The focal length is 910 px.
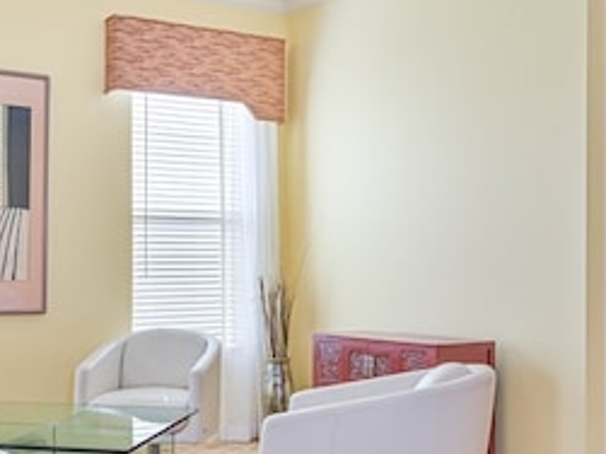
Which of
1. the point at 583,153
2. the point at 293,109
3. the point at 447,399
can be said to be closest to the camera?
the point at 447,399

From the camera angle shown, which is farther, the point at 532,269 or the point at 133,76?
the point at 133,76

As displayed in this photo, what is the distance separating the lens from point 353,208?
19.2 feet

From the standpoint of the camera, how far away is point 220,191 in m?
6.12

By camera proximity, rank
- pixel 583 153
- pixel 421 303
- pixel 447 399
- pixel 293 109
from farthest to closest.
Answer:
pixel 293 109, pixel 421 303, pixel 583 153, pixel 447 399

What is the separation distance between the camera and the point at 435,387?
318cm

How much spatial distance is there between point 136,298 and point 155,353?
0.55 meters

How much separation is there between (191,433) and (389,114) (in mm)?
2264

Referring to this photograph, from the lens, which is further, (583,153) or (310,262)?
(310,262)

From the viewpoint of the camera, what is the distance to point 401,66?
5545 millimetres

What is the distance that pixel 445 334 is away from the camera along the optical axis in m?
5.19

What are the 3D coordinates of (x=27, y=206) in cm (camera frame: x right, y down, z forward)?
(-164, -12, 526)

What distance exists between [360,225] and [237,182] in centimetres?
93

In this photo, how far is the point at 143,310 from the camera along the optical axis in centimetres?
576

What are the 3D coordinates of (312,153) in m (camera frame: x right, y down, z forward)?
(0.05, -0.49, 6.21)

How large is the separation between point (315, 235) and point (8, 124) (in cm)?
213

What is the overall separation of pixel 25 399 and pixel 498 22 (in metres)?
3.38

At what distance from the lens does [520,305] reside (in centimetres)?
479

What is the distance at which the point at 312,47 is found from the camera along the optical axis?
20.5 ft

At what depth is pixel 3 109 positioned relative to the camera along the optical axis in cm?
521

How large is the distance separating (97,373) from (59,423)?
93cm

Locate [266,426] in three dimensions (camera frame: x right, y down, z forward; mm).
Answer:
(-130, 699, 3157)
